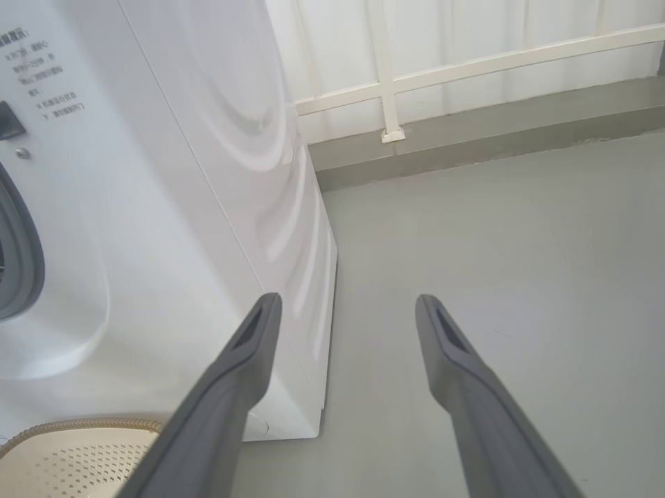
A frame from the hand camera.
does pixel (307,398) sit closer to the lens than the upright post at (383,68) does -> yes
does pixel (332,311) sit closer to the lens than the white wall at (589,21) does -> yes
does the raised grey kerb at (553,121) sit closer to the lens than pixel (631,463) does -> no
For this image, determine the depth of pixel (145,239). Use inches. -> 9.8 in
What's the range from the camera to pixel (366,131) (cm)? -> 117.6 cm
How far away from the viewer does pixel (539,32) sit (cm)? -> 92.9 cm
